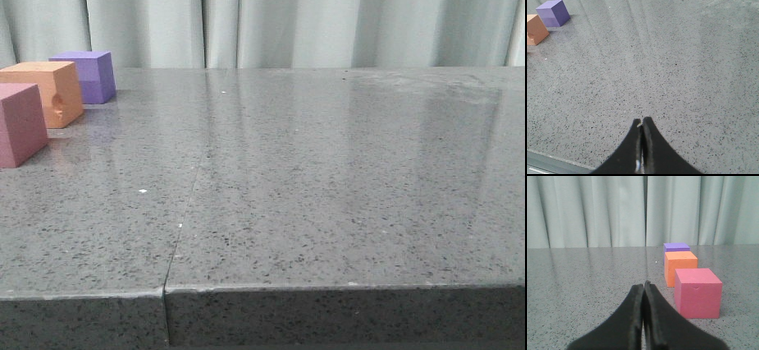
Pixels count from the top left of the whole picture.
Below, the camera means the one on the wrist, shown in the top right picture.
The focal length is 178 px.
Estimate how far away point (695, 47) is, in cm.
37.6
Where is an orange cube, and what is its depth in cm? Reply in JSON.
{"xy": [535, 28], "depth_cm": 49.0}
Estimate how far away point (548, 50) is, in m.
0.47
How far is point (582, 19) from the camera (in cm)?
57.4
